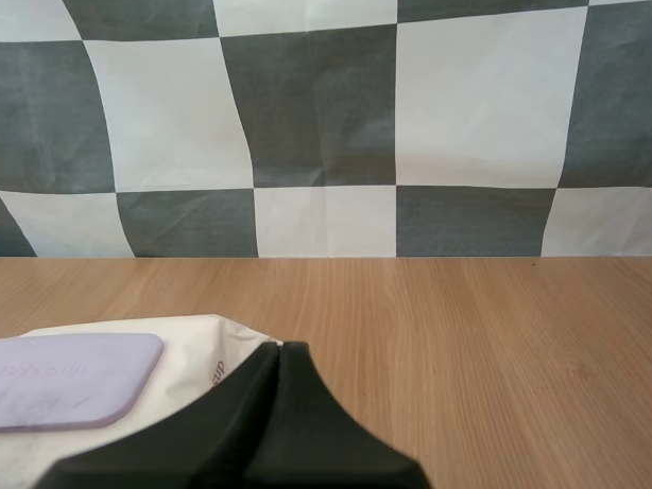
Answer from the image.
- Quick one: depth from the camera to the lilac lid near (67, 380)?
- 213 millimeters
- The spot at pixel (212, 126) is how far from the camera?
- 418 millimeters
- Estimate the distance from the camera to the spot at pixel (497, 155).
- 395 millimeters
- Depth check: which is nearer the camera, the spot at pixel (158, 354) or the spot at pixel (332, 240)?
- The spot at pixel (158, 354)
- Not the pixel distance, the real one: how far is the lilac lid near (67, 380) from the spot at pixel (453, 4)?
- 381 millimeters
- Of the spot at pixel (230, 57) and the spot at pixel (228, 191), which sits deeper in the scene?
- The spot at pixel (228, 191)
